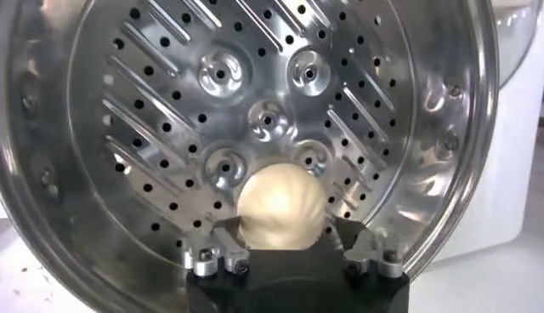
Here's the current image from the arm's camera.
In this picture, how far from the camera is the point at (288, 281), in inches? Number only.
5.4
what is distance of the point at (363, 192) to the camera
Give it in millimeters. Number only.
257
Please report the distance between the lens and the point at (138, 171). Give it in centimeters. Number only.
20.1
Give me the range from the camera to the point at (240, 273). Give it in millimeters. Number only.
144
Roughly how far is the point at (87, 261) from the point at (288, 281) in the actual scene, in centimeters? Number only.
11.9
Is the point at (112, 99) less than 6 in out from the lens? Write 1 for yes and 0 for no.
0
